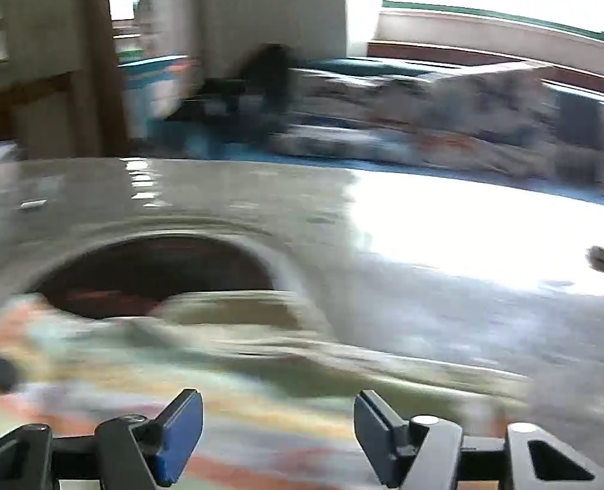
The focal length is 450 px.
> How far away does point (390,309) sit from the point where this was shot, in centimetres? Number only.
30.0
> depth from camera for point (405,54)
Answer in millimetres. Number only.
2121
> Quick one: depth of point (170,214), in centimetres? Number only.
46.9
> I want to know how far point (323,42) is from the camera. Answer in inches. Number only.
78.1
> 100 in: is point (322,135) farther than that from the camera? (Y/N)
N
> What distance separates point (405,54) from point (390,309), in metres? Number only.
2.152
